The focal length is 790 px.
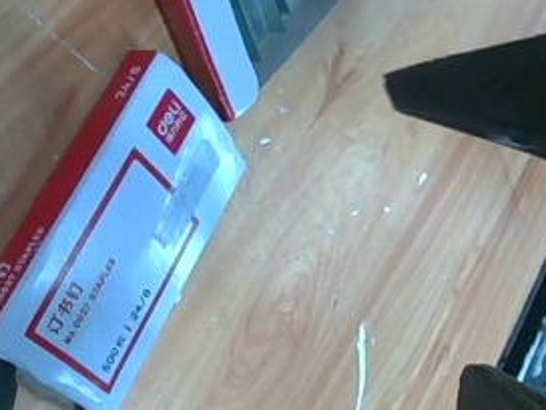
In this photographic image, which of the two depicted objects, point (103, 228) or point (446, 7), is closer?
point (103, 228)

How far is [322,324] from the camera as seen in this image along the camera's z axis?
0.805ft

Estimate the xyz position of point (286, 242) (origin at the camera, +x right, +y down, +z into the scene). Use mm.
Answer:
(3, 11, 224)

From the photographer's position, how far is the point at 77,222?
14.6cm

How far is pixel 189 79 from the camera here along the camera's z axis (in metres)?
0.18

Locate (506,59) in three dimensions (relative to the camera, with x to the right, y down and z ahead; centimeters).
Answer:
(5.9, -3.6, 20.5)

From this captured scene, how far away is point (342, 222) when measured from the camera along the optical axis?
24.6 centimetres

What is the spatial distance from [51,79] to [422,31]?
0.16 metres

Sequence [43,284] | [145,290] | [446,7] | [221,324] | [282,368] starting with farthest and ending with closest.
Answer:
1. [446,7]
2. [282,368]
3. [221,324]
4. [145,290]
5. [43,284]

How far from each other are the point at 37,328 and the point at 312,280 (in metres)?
0.11

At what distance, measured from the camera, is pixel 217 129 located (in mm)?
175

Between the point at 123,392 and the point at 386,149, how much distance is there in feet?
0.45

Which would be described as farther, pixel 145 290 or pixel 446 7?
pixel 446 7

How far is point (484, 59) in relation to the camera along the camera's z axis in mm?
207

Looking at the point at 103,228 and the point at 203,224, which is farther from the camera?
the point at 203,224

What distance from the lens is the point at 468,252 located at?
33.3 centimetres

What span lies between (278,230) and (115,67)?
0.241 ft

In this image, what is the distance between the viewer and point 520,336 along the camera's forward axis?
421 millimetres

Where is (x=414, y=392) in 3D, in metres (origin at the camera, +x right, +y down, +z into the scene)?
(0.056, 0.074, 0.309)

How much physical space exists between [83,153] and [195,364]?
0.230 feet

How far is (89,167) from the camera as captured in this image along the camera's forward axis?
0.15 meters

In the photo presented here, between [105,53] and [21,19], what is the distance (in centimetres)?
2.1

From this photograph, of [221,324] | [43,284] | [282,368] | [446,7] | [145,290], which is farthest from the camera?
[446,7]
